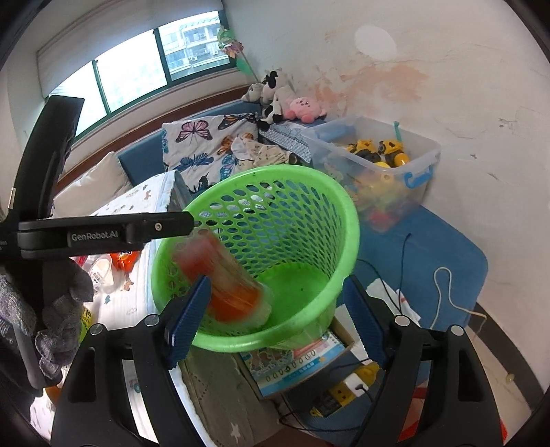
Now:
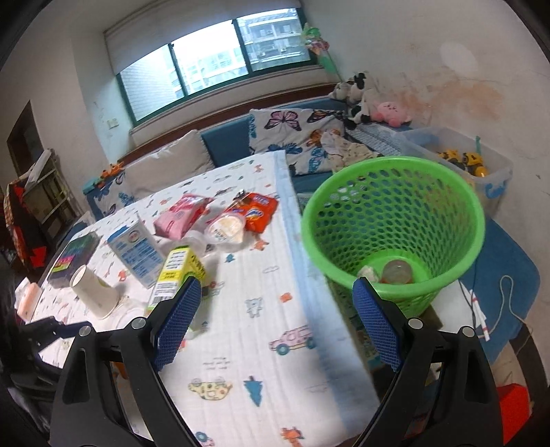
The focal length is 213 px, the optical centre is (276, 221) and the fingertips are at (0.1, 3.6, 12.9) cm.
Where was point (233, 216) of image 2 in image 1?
[106, 259]
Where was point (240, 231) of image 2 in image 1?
[109, 275]
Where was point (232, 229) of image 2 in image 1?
[105, 271]
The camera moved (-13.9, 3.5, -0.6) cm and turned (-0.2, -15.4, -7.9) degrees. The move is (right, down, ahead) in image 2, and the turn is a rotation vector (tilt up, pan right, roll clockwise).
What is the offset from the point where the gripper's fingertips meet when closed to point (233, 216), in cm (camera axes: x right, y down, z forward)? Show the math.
Same point in image 1: (106, 259)
Lens distortion: too large to triangulate
Depth by eye ≈ 33.4 cm
Right of the camera = (x − centre x) × depth / focal length = (233 − 276) × 33.4 / 213 = -6.7 cm
Down from the camera = (y − centre y) × depth / focal length = (216 − 221) × 33.4 / 213 = -0.8 cm
From the fingertips = (right, down, depth) − fingertips = (-6.7, -0.8, 33.4) − (0.1, 3.6, 12.9) = (-6.8, -4.4, 20.5) cm
Is that point where the fingertips would close? no
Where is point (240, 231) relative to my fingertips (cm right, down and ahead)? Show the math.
Same point in image 1: (109, 275)
Lens distortion: too large to triangulate
Depth by eye ≈ 31.2 cm
Right of the camera = (x − centre x) × depth / focal length = (240 − 276) × 31.2 / 213 = -5.3 cm
Down from the camera = (y − centre y) × depth / focal length = (231 − 221) × 31.2 / 213 = 1.5 cm
From the fingertips = (right, down, depth) − fingertips = (-5.3, 1.5, 31.2) − (0.1, 3.6, 12.9) = (-5.4, -2.1, 18.3) cm
Is that point where the fingertips would close? no
